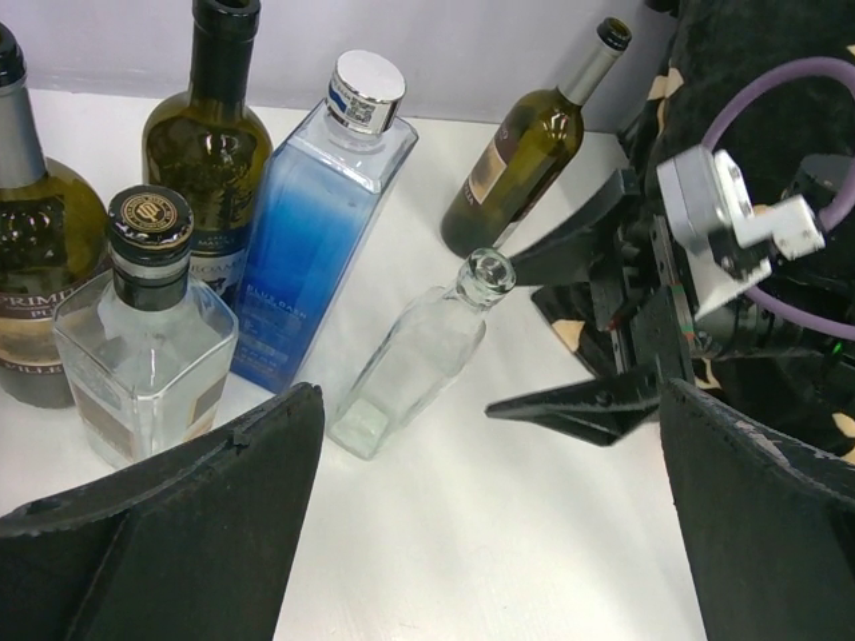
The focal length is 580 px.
Operator: If I crop a thin strip at a time from the right side, which of the dark bottle at (206, 143) or the wine bottle at (536, 140) stays in the picture longer?
Robot: the dark bottle
Operator: Measuring the gap starting at the gripper and ending at the dark bottle at (206, 143), which direction would the ruler point, from the camera's view, left or right?
Robot: left
Operator: Someone who gets it wrong says the wine bottle at (536, 140) is on which side of the gripper in the camera view, left or right?
Robot: left
